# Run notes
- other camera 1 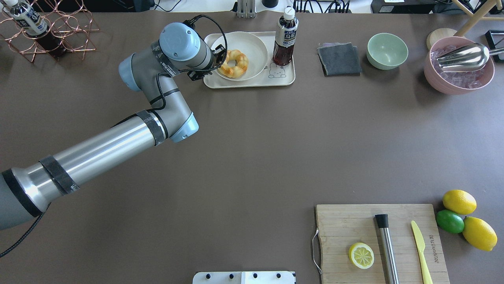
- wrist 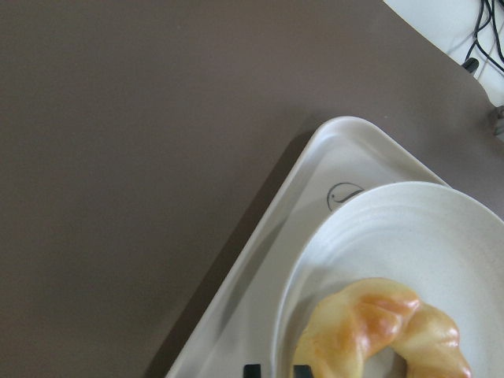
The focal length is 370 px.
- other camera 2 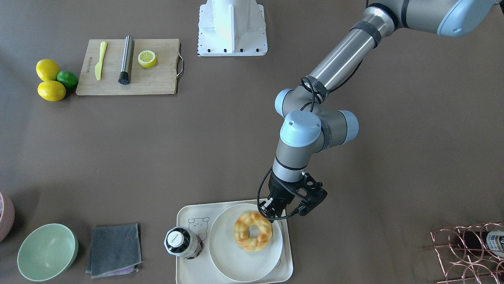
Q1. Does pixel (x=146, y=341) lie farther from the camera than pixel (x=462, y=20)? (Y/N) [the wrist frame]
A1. N

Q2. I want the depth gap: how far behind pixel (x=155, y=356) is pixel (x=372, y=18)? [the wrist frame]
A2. 0.11 m

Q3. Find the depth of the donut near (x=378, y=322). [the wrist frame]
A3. 0.17 m

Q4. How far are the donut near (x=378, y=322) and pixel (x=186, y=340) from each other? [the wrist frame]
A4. 0.09 m

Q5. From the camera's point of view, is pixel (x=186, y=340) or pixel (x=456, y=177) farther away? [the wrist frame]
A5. pixel (x=456, y=177)

